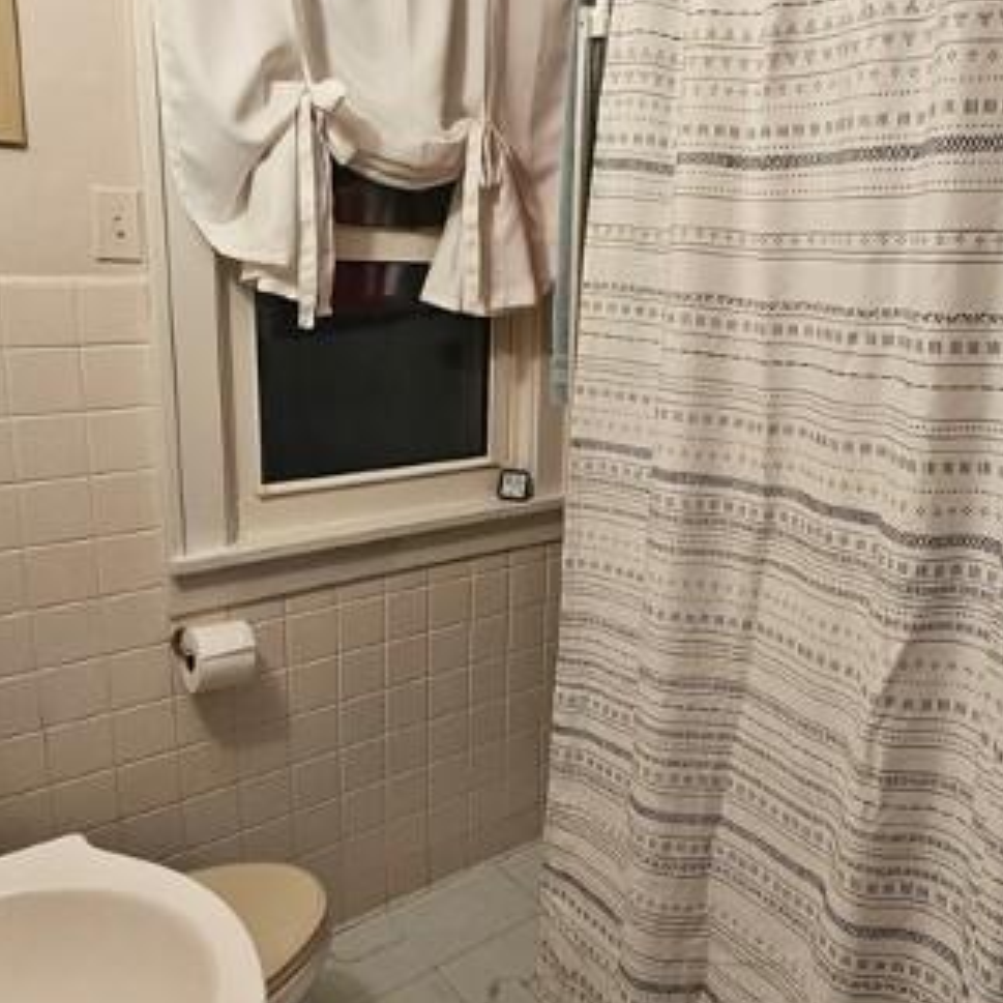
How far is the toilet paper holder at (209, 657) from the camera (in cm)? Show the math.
Edge pixels: (172, 655), (259, 655)
Actual size ≈ 14.9 cm
Apparent size = 259 - 172 = 87 px
Focal length ≈ 930 px
Depth = focal length · actual size / apparent size = 930 · 14.9 / 87 = 159.3 cm
